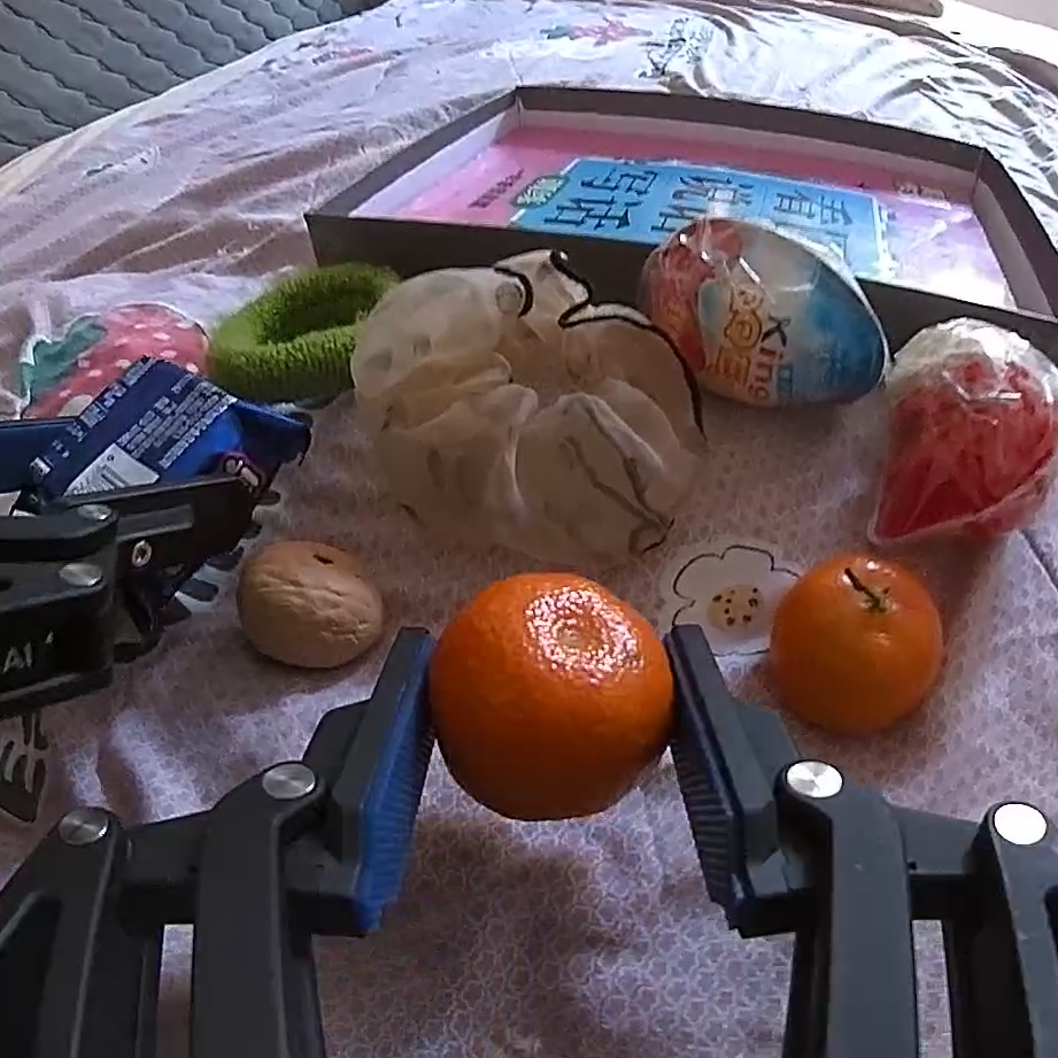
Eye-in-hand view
The distance from the camera to the tangerine near (550, 690) is 95 mm.
Width-wise, the tangerine near (550, 690) comes in at 36 mm.
